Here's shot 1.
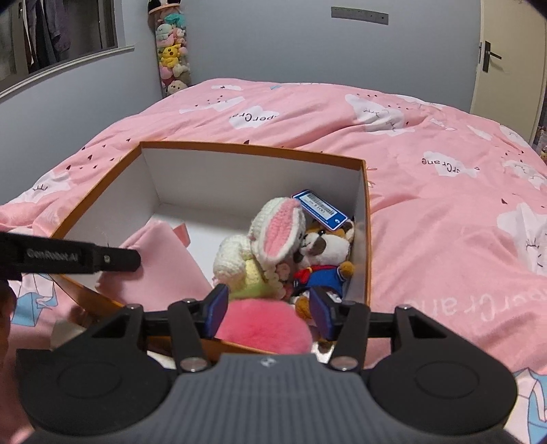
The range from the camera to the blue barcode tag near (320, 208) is 28.4 centimetres.
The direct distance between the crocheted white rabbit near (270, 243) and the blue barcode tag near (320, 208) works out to 9.6 centimetres.
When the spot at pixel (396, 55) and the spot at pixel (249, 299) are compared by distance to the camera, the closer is the spot at pixel (249, 299).
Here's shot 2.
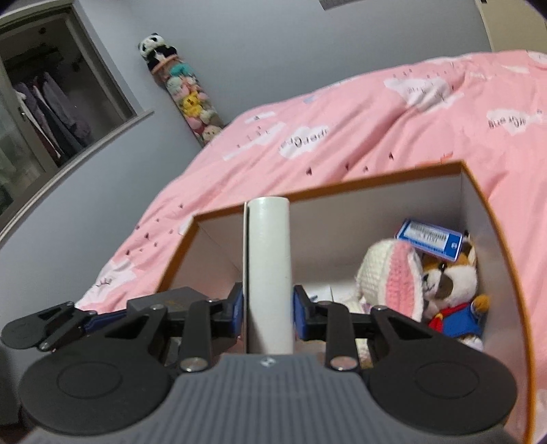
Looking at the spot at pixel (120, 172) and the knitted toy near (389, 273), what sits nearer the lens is the knitted toy near (389, 273).
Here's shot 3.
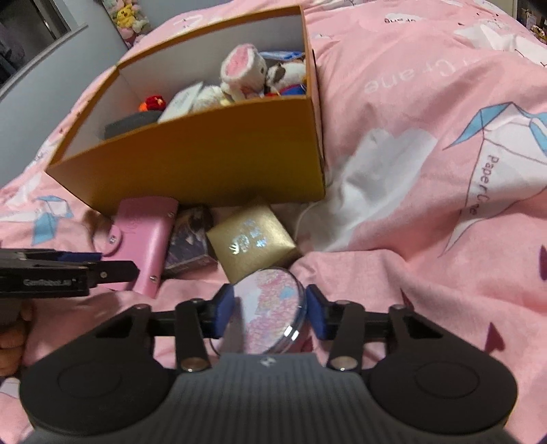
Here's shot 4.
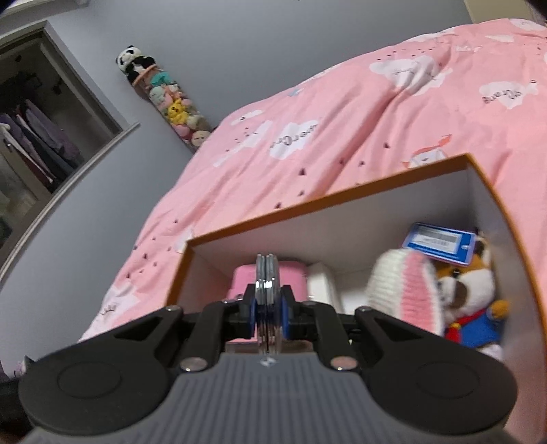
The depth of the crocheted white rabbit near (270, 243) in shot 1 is 21.4 centimetres.
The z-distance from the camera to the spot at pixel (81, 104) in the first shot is 115.1 centimetres.
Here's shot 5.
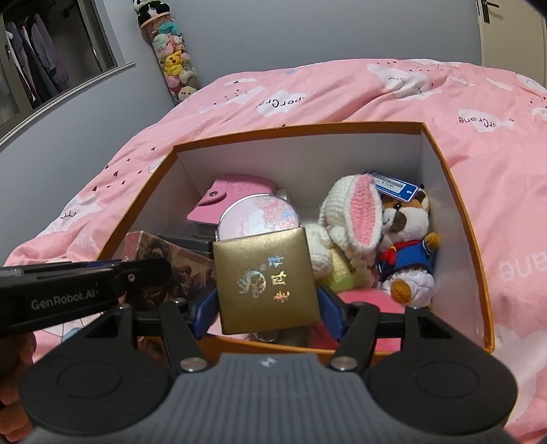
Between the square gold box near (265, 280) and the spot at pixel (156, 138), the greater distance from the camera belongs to the spot at pixel (156, 138).
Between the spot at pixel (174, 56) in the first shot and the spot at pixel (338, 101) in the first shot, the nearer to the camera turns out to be the spot at pixel (338, 101) in the first shot.
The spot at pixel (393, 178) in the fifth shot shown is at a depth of 24.9 centimetres.
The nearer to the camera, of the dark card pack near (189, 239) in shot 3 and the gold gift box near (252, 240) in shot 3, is the gold gift box.
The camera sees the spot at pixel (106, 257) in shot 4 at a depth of 128.2 centimetres.
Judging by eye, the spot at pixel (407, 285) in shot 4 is 14.2 centimetres from the camera.
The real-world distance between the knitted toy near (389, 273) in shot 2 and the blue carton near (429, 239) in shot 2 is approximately 7.1 centimetres.
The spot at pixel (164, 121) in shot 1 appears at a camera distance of 65.5 centimetres.
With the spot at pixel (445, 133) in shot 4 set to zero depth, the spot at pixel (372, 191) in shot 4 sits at -14.2 centimetres.
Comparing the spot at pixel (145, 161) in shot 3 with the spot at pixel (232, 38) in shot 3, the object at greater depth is the spot at pixel (232, 38) in shot 3.
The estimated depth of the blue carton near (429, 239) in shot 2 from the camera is 19.6 centimetres.
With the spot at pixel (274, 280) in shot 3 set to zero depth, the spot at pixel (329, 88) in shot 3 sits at 8.9 centimetres.
